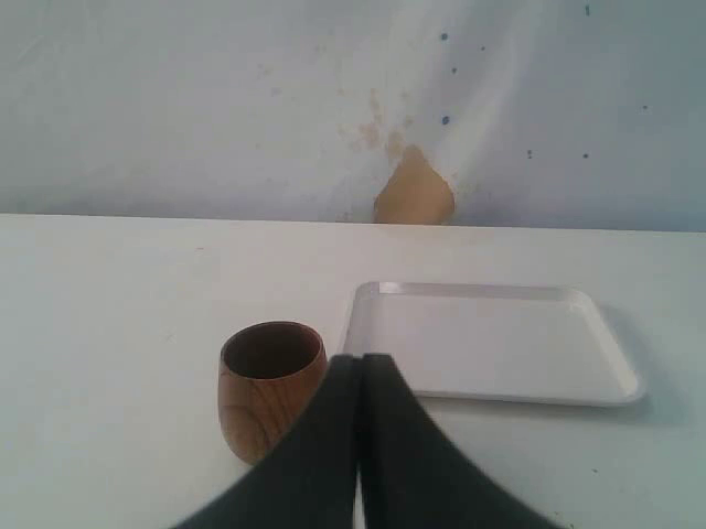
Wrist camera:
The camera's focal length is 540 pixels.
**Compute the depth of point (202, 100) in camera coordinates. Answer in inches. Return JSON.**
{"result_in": 29}

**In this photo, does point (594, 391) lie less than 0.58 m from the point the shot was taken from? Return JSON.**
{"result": true}

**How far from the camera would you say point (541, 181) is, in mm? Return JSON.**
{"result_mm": 734}

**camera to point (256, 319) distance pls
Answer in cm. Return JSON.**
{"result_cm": 52}

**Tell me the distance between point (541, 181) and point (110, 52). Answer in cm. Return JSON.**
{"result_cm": 59}

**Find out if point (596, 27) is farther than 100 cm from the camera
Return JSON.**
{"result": false}

